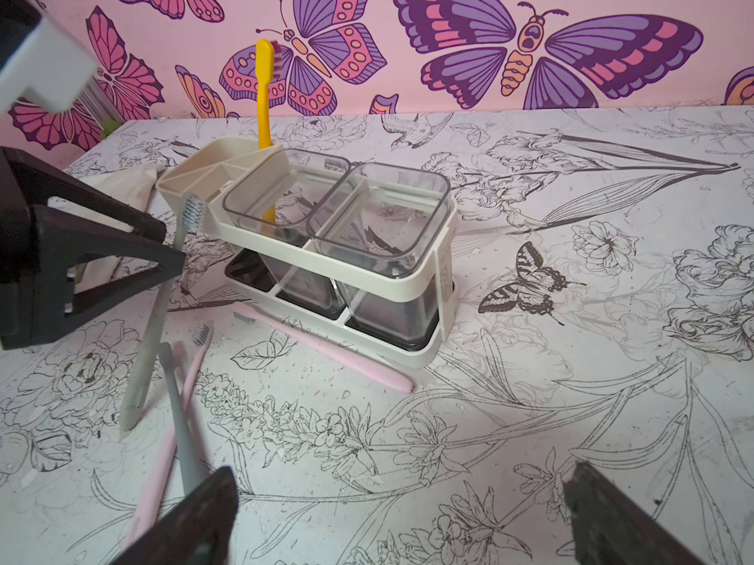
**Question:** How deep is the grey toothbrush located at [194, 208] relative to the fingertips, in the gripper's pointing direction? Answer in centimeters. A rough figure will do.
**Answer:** Around 18 cm.

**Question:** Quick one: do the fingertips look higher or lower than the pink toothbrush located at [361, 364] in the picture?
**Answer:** Lower.

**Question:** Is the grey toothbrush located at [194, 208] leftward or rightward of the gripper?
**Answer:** Left.

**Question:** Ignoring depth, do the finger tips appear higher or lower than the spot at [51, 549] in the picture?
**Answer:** Higher.

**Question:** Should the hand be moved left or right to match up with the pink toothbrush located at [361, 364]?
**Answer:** Left.

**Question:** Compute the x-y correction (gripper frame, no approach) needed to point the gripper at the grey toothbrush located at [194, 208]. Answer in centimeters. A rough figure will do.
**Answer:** 15 cm left, 3 cm up.

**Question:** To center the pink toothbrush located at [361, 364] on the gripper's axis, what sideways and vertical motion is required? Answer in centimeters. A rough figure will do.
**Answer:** 3 cm left, 8 cm down.

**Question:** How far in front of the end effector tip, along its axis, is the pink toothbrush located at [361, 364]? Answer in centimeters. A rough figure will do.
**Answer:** Around 15 cm.

